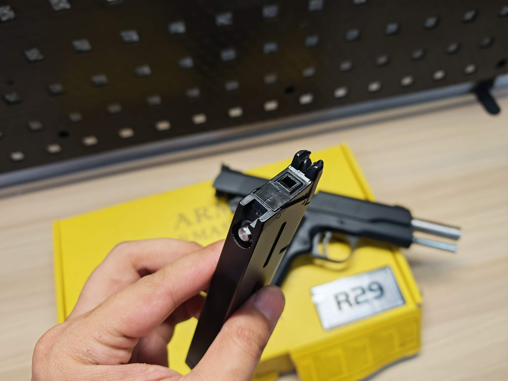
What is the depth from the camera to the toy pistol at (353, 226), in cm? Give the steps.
Opposite edges: (215, 189), (457, 247)
True span across the view ≈ 21.6 cm
Span in the image = √((457 - 215)² + (247 - 189)²) = 249 px
Focal length ≈ 350 px
Distance from the camera = focal length · true span / span in the image = 350 · 21.6 / 249 = 30.4 cm
